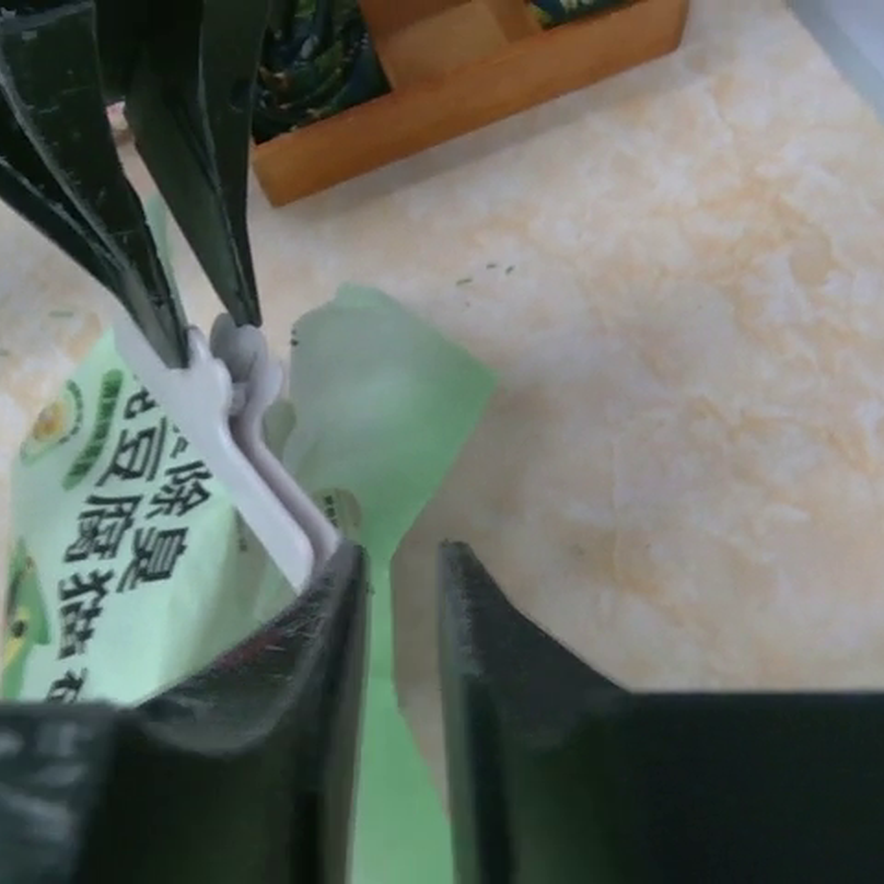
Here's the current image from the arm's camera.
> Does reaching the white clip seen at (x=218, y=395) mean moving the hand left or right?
Confirmed: left.
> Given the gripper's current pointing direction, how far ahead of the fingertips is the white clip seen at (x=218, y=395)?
Around 8.3 cm to go.
